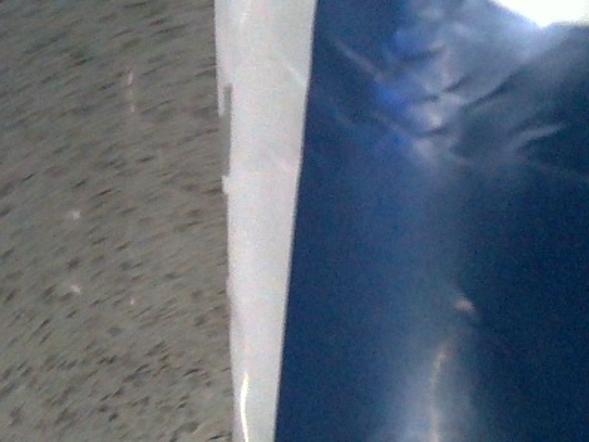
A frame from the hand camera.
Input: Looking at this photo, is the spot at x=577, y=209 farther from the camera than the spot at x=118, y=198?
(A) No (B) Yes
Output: A
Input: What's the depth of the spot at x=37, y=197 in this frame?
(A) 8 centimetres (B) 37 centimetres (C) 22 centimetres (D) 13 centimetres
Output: D
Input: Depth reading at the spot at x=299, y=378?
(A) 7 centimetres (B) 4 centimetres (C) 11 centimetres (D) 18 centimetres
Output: A
